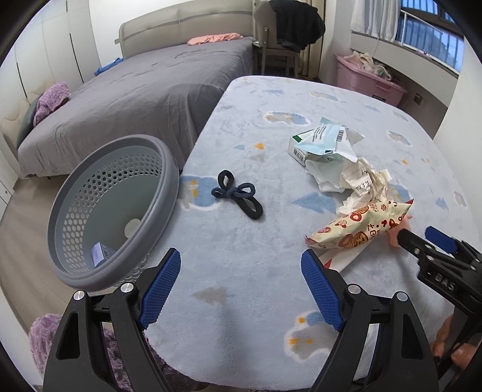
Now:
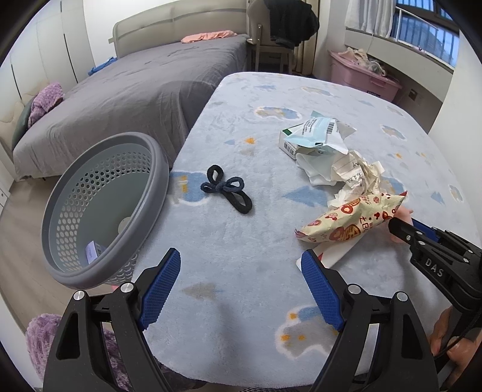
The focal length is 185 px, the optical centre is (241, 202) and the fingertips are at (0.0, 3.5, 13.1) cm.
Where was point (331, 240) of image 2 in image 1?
[340, 247]
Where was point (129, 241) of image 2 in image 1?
[140, 244]
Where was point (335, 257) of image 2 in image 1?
[343, 263]
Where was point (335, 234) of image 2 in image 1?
[344, 241]
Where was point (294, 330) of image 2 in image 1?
[302, 334]
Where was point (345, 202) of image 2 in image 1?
[354, 209]
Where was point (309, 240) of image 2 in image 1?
[319, 247]
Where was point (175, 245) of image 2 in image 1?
[185, 249]
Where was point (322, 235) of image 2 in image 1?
[332, 242]
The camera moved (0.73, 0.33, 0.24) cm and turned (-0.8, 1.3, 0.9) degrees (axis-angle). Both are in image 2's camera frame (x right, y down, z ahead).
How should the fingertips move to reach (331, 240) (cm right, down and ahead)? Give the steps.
In image 1: (340, 247)
Lens distortion: too large to triangulate
Estimated depth: about 14.8 cm
Right of the camera: about 8.0 cm
Down from the camera: about 3.4 cm
Offset = (right, down, depth) - fingertips = (8.0, 3.4, 14.8) - (0.0, 3.5, 13.1) = (8.0, -0.1, 1.7) cm
Would closing now pinch that exact spot? no
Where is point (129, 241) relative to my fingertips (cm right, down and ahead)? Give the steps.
In image 1: (140, 244)
Lens distortion: too large to triangulate
Estimated depth: about 15.8 cm
Right of the camera: about -11.2 cm
Down from the camera: about 3.9 cm
Offset = (right, down, depth) - fingertips = (-11.2, 3.9, 15.8) - (0.0, 3.5, 13.1) = (-11.2, 0.4, 2.7) cm
Would closing now pinch that exact spot? no
